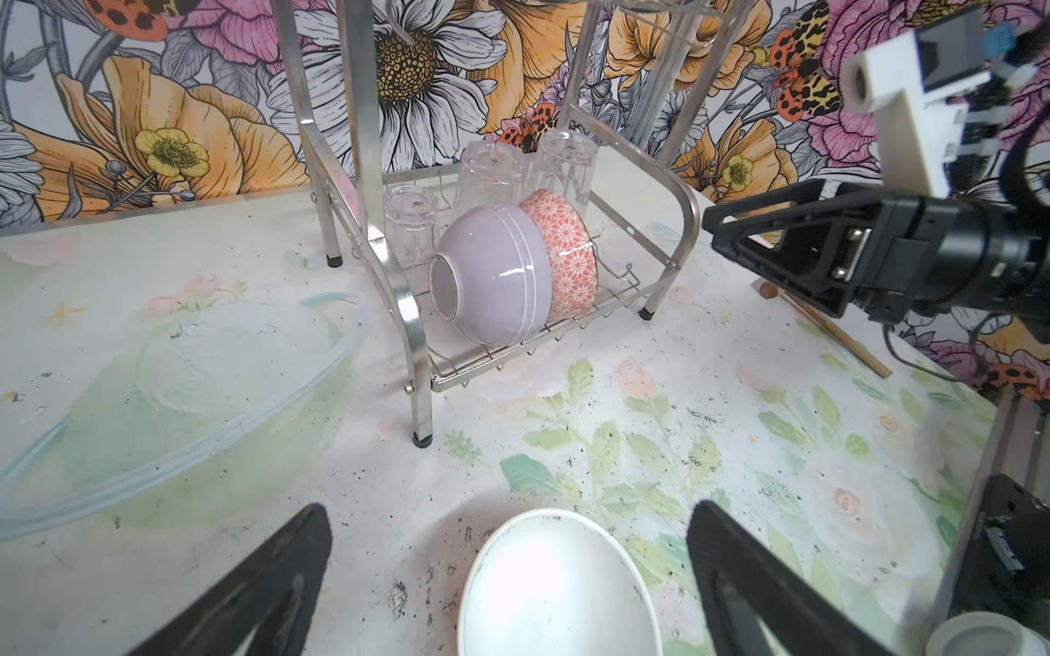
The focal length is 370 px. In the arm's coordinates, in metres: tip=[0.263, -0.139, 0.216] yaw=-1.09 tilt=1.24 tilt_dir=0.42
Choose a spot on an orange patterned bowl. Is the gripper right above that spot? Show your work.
Orange patterned bowl: pixel (570, 247)
Where the gripper would land: (459, 620)
Gap right in the image ≈ 0.063 m
Gap up in the image ≈ 0.212 m
Image right, in the arm's axes = (cos(yaw), sin(yaw)) = (cos(-1.09), sin(-1.09)) = (0.462, -0.887)
Image up, in the arm's axes = (-sin(yaw), cos(yaw)) = (0.887, 0.462)
Move = gap right × image right + gap up × image up = 0.063 × (0.462, -0.887) + 0.212 × (0.887, 0.462) = (0.217, 0.042) m
Goal = tip + move = (0.263, -0.139) + (0.217, 0.042) = (0.480, -0.097) m
Distance to move = √(0.217² + 0.042²) = 0.221 m
Lined up (within 0.02 m)? 0.221 ≥ 0.02, so no
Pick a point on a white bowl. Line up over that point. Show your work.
White bowl: pixel (490, 265)
Where the gripper would land: (459, 620)
Gap right in the image ≈ -0.001 m
Gap up in the image ≈ 0.180 m
Image right, in the arm's axes = (cos(yaw), sin(yaw)) = (cos(-1.09), sin(-1.09)) = (0.462, -0.887)
Image up, in the arm's axes = (-sin(yaw), cos(yaw)) = (0.887, 0.462)
Move = gap right × image right + gap up × image up = -0.001 × (0.462, -0.887) + 0.180 × (0.887, 0.462) = (0.159, 0.084) m
Goal = tip + move = (0.263, -0.139) + (0.159, 0.084) = (0.422, -0.055) m
Distance to move = √(0.159² + 0.084²) = 0.180 m
Already lined up (within 0.02 m)? 0.180 ≥ 0.02, so no
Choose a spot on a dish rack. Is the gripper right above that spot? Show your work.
Dish rack: pixel (344, 201)
Where the gripper would land: (459, 620)
Gap right in the image ≈ -0.105 m
Gap up in the image ≈ 0.201 m
Image right, in the arm's axes = (cos(yaw), sin(yaw)) = (cos(-1.09), sin(-1.09)) = (0.462, -0.887)
Image up, in the arm's axes = (-sin(yaw), cos(yaw)) = (0.887, 0.462)
Move = gap right × image right + gap up × image up = -0.105 × (0.462, -0.887) + 0.201 × (0.887, 0.462) = (0.130, 0.186) m
Goal = tip + move = (0.263, -0.139) + (0.130, 0.186) = (0.393, 0.047) m
Distance to move = √(0.130² + 0.186²) = 0.227 m
Lined up (within 0.02 m)? 0.227 ≥ 0.02, so no
